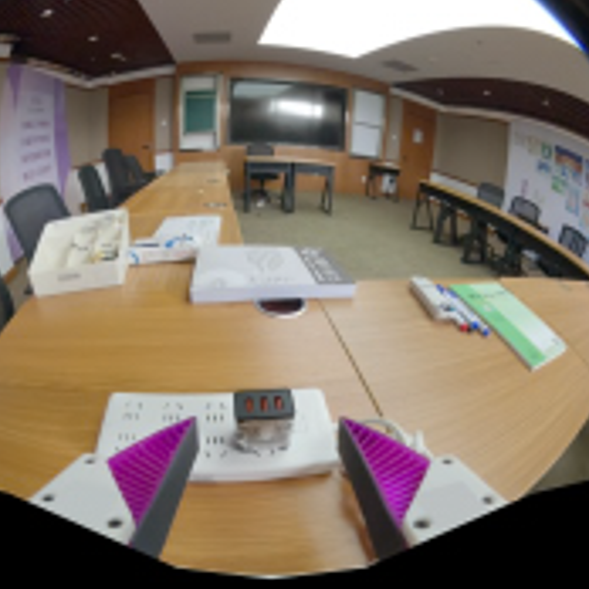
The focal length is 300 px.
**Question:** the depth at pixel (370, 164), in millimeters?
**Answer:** That's 5626 mm.

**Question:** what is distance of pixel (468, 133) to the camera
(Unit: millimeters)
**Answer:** 4922 mm.

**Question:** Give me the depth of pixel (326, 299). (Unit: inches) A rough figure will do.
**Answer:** Roughly 20 in.

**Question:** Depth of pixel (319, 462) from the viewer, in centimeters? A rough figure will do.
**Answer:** 22 cm.

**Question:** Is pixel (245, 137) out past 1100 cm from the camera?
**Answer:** No.

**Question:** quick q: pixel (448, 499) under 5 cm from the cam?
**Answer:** No.

